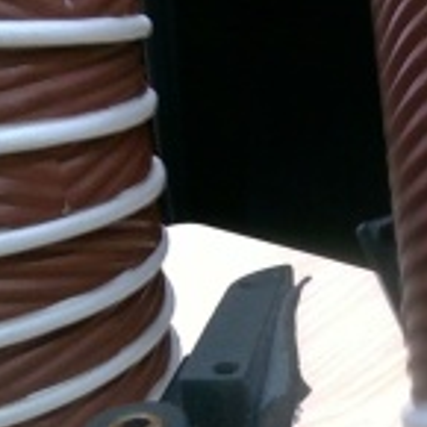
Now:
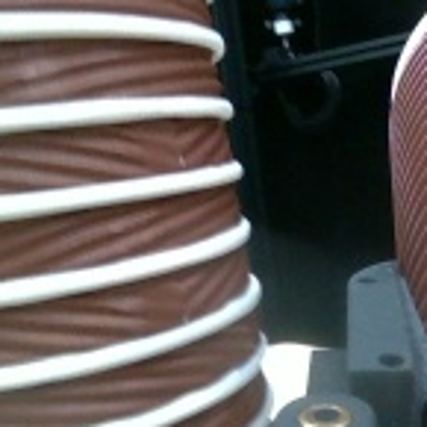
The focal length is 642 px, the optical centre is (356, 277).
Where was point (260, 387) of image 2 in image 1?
[159, 292]
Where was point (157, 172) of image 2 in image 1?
[32, 15]
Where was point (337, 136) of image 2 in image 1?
[267, 5]
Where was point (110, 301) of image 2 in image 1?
out of view
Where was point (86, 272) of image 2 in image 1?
out of view
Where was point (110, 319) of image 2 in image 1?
out of view
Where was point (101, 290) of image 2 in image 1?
out of view
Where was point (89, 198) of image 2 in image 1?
out of view
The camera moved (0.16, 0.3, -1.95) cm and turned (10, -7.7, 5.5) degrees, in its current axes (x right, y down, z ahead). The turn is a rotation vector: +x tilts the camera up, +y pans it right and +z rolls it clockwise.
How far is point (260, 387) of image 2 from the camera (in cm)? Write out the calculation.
In image 1: (159, 292)
Lens distortion: small
With the camera's turn undone = (159, 292) rotated by (-10, 7.7, -5.5) degrees = (255, 418)
Parallax in y = 418 - 387 = 31 px
Pixels from centre = 418 - 277 = 141 px
Depth = (focal length × move down - pixels from centre × move ahead) / parallax = (642 × 0.3 - 141 × (-1.95)) / 31 = (192.6 - (-274.95)) / 31 = 467.55 / 31 = 15.1 cm
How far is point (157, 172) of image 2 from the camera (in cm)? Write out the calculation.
In image 1: (32, 15)
Lens distortion: small
With the camera's turn undone = (32, 15) rotated by (-10, 7.7, -5.5) degrees = (131, 173)
Parallax in x = 131 - 157 = -26 px
Pixels from centre = 131 - 356 = -225 px
Depth = (focal length × move right - pixels from centre × move ahead) / parallax = (642 × 0.16 - (-225) × (-1.95)) / (-26) = (102.72 - 438.75) / (-26) = -336.03 / (-26) = 12.9 cm
